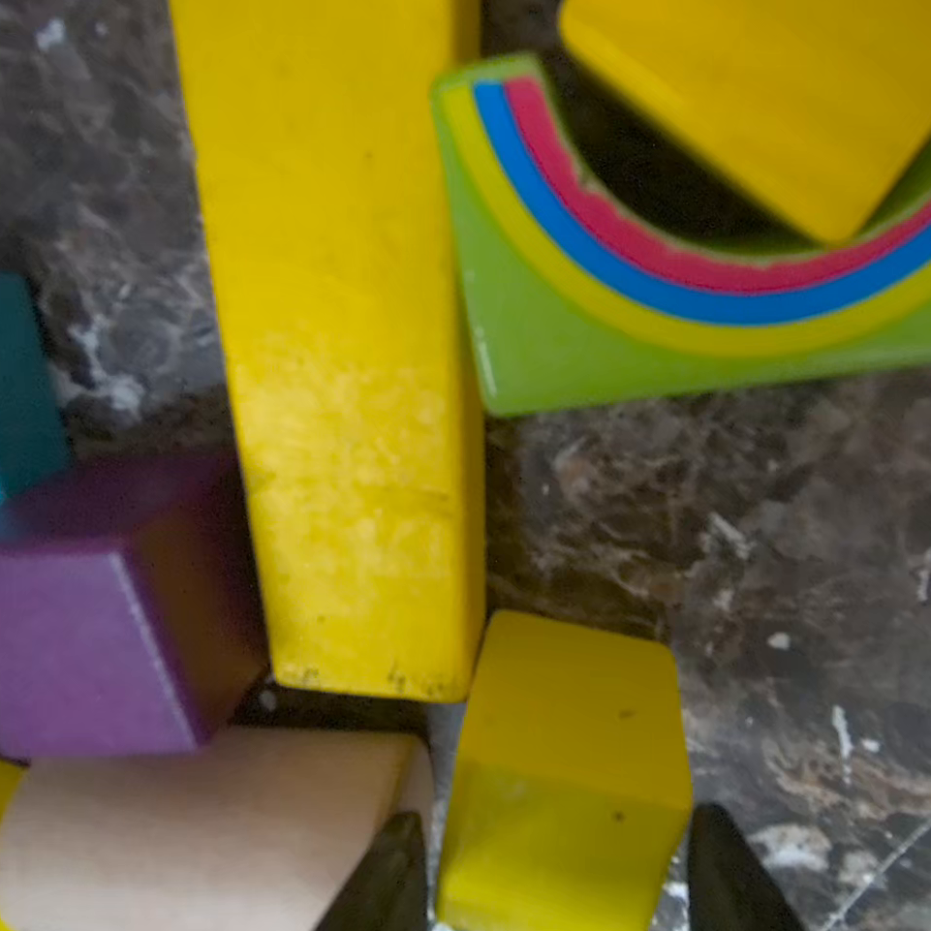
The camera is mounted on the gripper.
What vertical offset, in the gripper frame, lies between the small yellow cube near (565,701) and the gripper's approach axis in inches? -> 0.8 up
In order to align with the long yellow bar, should the arm translate left or right? -> left
In which direction and by how much should the end effector translate sideways to align with the bare wooden cylinder in inches? -> 2.1 left
Please tell me the depth of the long yellow bar as seen from the camera. (in inches) Leave out the unit. -> 2.9
up or down, gripper frame, gripper line to the long yellow bar, how far
(in inches) -> 2.8 up
How far ahead of the fingertips is the small yellow cube, measured along the gripper's pointing direction in inches? Leave out the unit. -> 0.2
